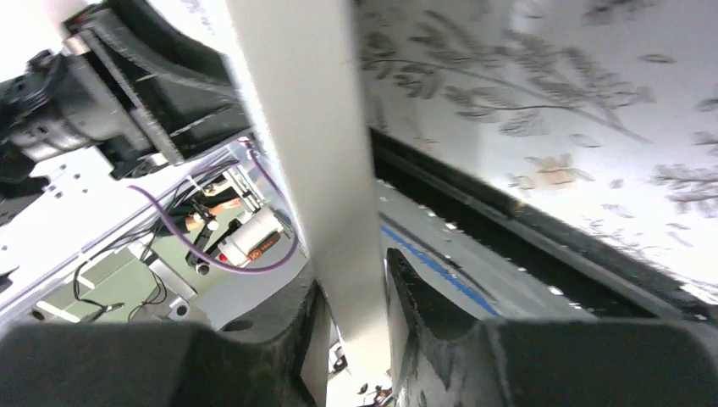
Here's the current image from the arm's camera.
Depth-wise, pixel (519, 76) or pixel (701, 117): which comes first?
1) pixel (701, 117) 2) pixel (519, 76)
1)
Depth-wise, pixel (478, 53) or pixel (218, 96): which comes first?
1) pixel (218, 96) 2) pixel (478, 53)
2)
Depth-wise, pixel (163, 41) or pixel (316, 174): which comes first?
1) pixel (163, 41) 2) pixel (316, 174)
2)
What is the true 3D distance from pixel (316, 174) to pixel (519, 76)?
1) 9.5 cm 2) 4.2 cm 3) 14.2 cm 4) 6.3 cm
4)
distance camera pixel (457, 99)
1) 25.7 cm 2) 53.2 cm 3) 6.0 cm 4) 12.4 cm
4)
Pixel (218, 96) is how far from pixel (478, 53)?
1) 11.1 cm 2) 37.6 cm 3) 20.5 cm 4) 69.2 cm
3)
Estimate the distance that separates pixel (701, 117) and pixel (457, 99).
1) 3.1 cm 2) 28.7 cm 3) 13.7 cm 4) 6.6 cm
4)
